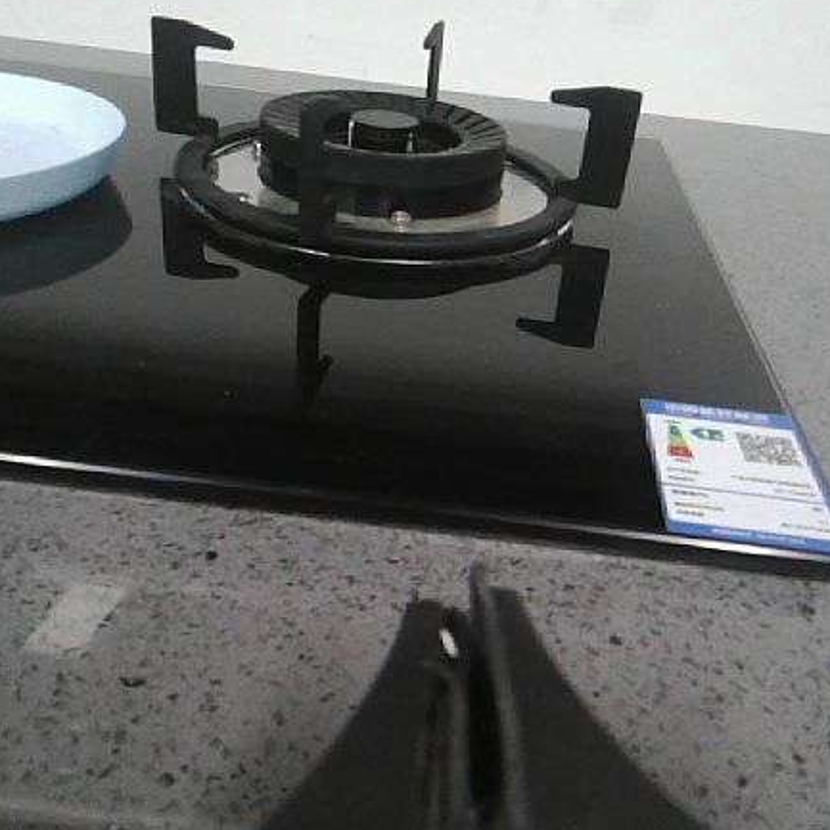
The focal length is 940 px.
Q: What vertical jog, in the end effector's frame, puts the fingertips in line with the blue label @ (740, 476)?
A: Move the gripper 3.5 centimeters down.
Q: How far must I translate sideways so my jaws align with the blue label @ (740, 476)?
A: My estimate is 7.5 centimeters to the right.
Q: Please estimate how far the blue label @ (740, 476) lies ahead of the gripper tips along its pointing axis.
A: Around 13.5 centimeters forward.
